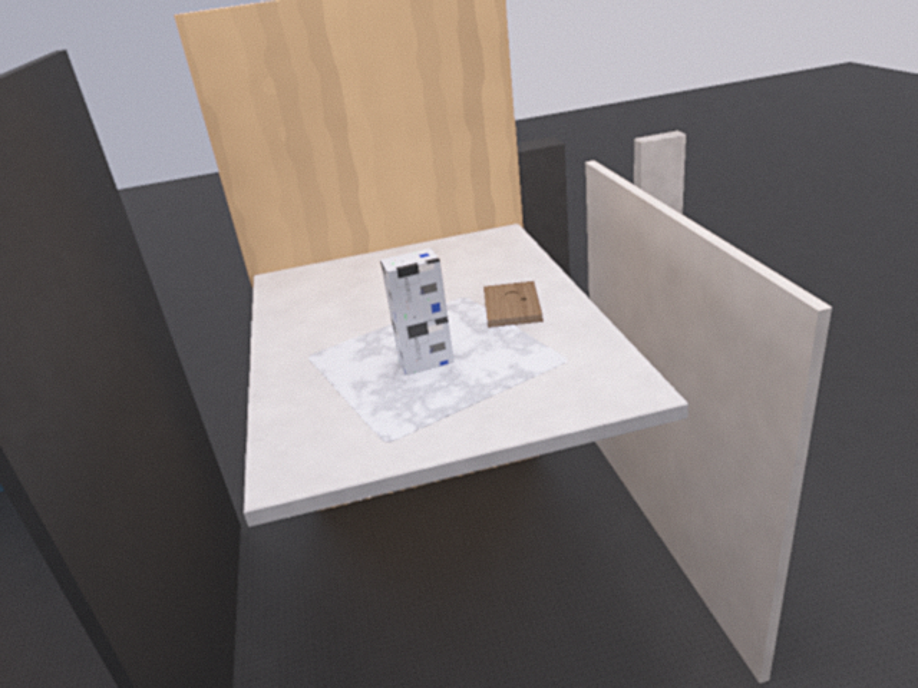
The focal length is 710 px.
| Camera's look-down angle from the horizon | 30° |
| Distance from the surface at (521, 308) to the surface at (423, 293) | 243 mm |
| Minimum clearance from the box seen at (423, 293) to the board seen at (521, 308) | 94 mm |
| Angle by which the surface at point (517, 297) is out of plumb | 88° |
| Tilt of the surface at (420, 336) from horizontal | 90° |
